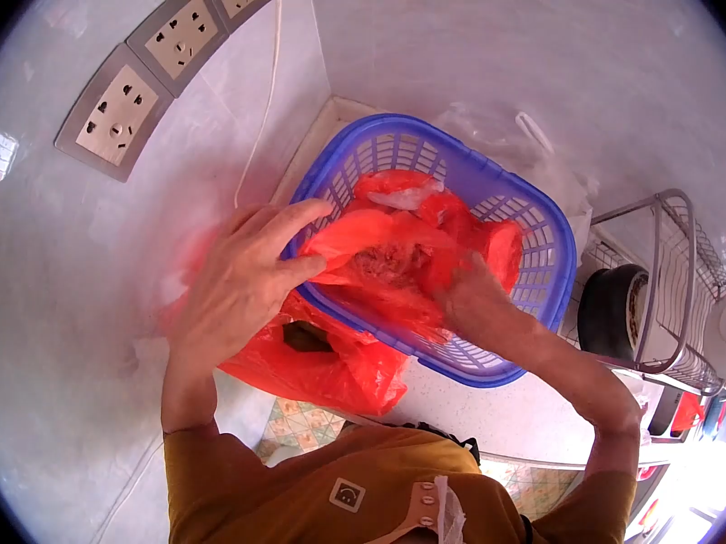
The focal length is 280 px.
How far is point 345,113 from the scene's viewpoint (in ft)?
1.613

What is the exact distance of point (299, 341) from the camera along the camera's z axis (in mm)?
465

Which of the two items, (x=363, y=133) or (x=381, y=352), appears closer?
(x=363, y=133)

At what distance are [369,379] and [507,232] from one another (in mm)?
279

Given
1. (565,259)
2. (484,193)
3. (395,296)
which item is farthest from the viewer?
(395,296)

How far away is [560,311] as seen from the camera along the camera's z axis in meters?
0.291

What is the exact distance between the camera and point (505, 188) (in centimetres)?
33.8

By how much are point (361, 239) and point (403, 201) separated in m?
0.198

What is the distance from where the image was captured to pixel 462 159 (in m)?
0.337

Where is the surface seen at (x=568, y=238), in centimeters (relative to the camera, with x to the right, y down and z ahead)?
(27.2, -4.4, 29.5)

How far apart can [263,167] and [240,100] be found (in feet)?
0.438

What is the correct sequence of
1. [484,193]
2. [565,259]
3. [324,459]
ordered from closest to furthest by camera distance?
1. [324,459]
2. [565,259]
3. [484,193]

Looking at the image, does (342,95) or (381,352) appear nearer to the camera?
(381,352)

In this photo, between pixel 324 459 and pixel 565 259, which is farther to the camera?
pixel 565 259

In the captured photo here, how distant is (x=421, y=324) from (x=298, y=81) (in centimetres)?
42.6

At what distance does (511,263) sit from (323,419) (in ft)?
4.168

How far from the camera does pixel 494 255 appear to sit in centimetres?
33.0

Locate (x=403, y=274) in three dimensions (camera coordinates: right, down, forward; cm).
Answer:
(6.6, 0.4, 44.8)

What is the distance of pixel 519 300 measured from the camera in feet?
1.225

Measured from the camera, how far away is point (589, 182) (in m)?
0.341

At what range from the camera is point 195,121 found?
21.5 centimetres

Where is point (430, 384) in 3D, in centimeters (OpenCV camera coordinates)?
(12.8, 21.8, 49.7)

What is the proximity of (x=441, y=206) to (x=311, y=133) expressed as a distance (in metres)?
0.277
